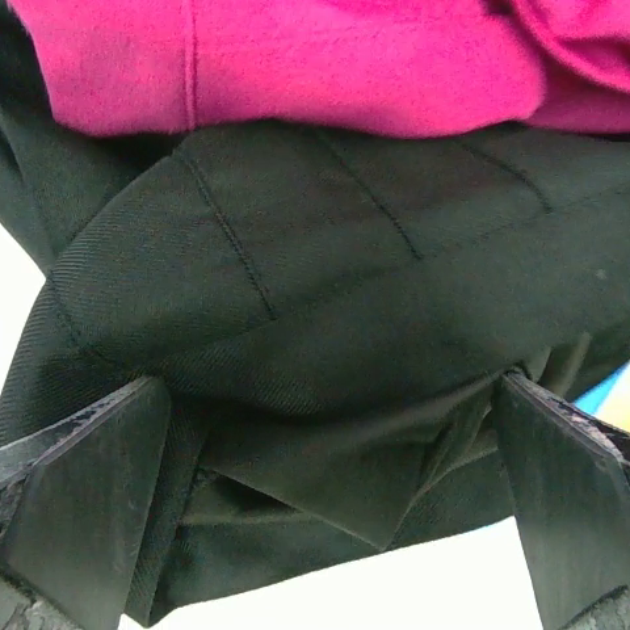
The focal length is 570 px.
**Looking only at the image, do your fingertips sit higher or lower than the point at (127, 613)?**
Higher.

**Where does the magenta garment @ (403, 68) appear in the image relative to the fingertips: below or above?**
Above.

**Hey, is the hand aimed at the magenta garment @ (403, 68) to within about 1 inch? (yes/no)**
No.

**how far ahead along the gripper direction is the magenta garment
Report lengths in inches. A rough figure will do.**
~3 inches.

